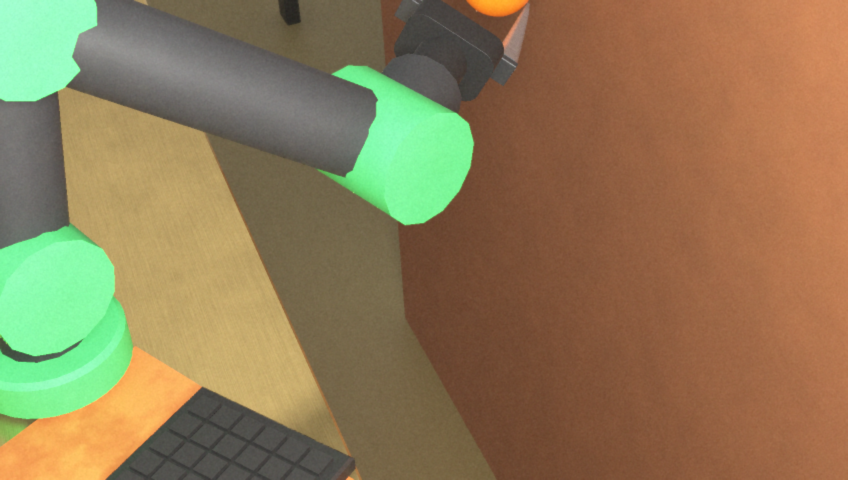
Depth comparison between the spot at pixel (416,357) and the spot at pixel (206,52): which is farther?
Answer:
The spot at pixel (416,357)
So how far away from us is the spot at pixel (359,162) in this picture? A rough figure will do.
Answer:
83 centimeters
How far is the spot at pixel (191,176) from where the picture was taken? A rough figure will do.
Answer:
106 centimeters
